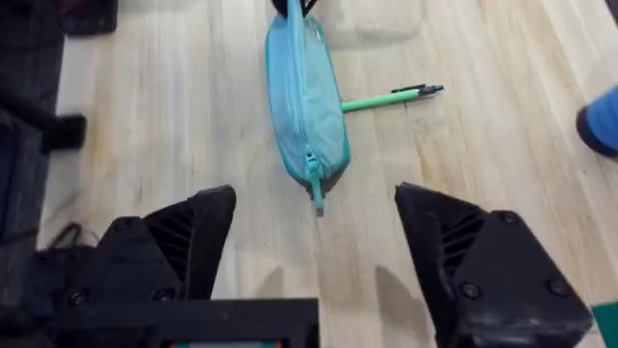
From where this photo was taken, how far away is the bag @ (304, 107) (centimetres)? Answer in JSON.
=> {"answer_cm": 35.5}
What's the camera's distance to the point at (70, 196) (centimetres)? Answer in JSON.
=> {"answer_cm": 42.1}
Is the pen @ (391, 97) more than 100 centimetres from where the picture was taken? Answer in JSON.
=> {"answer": false}
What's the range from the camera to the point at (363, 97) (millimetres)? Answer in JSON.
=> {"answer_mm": 459}
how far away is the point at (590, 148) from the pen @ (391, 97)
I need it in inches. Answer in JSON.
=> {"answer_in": 9.8}
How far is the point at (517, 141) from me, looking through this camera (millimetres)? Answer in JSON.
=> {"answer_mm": 434}
